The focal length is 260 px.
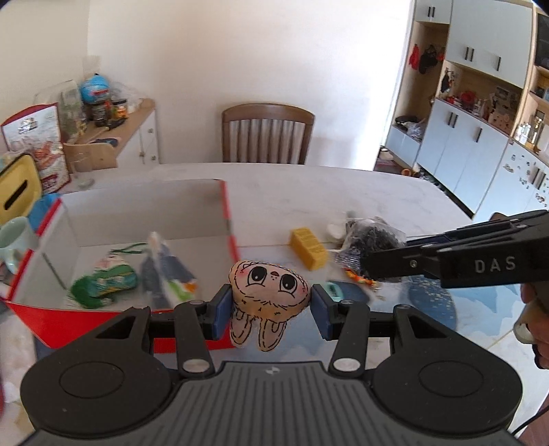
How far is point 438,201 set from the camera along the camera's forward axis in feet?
2.117

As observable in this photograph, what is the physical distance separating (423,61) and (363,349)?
352.0 cm

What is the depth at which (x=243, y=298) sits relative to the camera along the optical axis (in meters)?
0.140

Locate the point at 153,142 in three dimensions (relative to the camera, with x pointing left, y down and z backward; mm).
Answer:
(548, -399, -1057)

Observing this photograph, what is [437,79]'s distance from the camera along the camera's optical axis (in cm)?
215.0

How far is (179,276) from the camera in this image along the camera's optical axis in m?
0.313

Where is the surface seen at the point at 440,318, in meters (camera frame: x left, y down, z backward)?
(-0.278, 0.147, -0.338)

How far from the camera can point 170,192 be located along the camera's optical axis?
1.184 feet

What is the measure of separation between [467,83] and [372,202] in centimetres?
265.8

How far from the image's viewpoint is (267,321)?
0.139 metres

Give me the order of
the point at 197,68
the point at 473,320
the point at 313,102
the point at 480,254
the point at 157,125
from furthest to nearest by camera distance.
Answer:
the point at 313,102 > the point at 157,125 > the point at 197,68 > the point at 473,320 > the point at 480,254

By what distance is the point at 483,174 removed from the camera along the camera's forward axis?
163.3 centimetres

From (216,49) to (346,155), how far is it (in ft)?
3.100

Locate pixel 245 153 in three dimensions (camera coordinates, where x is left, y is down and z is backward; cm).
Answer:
(12.8, -37.4, -124.8)

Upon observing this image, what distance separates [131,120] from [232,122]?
46.8 centimetres

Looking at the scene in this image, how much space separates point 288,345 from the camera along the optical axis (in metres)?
0.298

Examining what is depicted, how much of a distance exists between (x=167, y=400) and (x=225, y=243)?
0.378 meters

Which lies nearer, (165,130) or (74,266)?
(74,266)

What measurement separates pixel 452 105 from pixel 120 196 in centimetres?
274.1

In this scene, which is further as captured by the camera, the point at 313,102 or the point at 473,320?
the point at 313,102

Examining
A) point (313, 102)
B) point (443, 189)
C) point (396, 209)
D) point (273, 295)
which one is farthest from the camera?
point (443, 189)

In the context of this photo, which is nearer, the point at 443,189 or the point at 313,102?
the point at 313,102

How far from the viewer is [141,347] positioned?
0.063m
